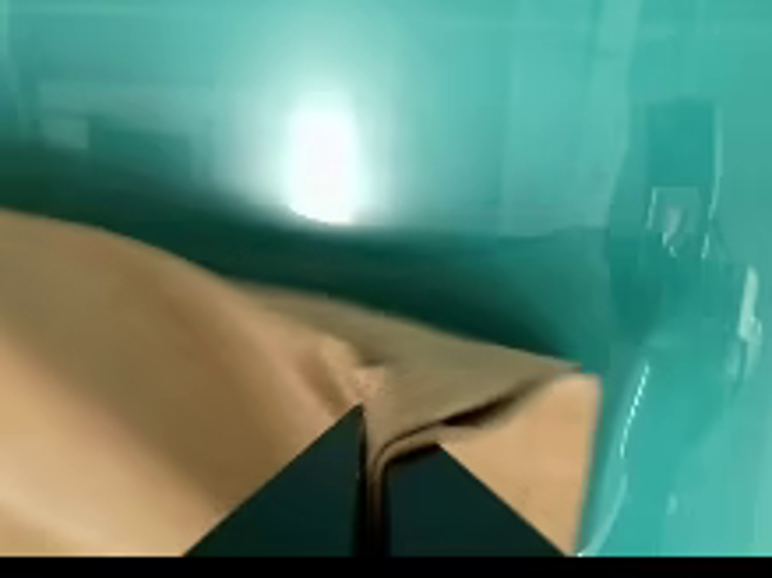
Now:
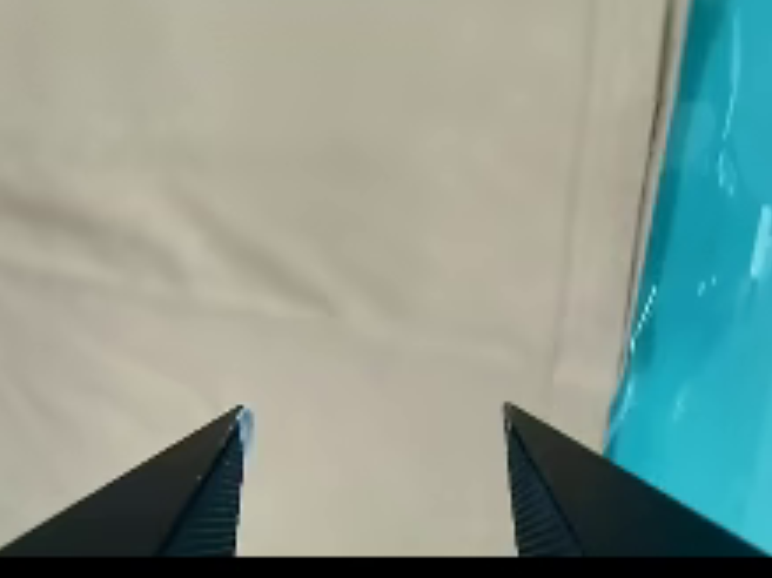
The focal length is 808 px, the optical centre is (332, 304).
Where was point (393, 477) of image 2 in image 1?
out of view
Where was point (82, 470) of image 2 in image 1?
out of view
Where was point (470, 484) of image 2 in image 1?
out of view
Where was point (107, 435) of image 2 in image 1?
out of view
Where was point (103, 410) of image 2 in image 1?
out of view
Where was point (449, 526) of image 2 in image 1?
out of view
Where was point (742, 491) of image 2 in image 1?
out of view
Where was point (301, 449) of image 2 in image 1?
out of view
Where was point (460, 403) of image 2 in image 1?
out of view
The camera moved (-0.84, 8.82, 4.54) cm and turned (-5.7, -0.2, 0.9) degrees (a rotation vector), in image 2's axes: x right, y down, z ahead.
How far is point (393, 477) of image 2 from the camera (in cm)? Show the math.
Same point in image 1: out of view, so can't triangulate
Estimated depth ≈ 30.7 cm
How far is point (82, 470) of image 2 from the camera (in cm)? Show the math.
Same point in image 1: out of view, so can't triangulate
Estimated depth ≈ 35.4 cm
